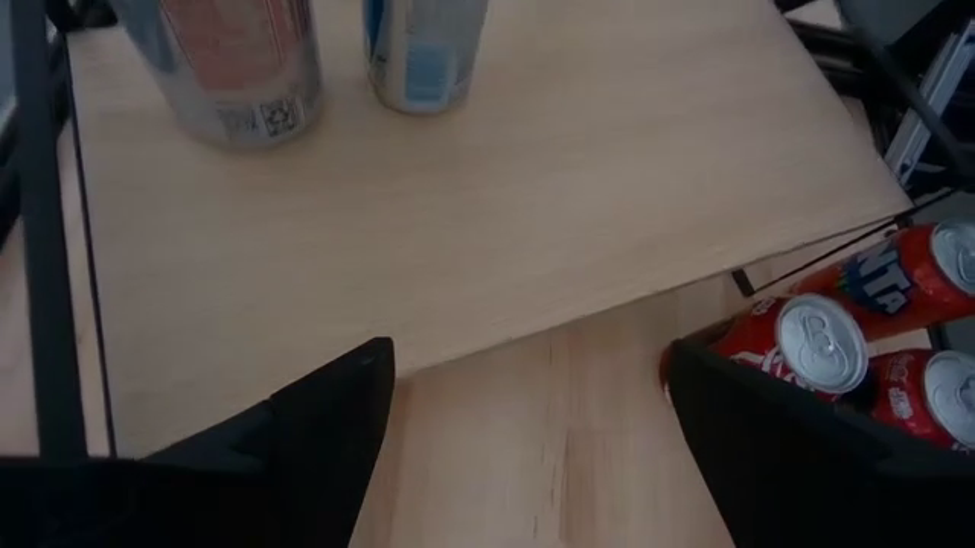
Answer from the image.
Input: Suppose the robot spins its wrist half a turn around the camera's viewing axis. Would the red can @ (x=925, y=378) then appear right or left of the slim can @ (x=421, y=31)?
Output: Left
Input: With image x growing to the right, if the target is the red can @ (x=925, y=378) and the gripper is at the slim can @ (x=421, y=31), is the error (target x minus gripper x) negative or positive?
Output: Positive
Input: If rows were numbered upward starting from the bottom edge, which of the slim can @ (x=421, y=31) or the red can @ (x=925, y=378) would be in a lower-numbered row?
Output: The red can
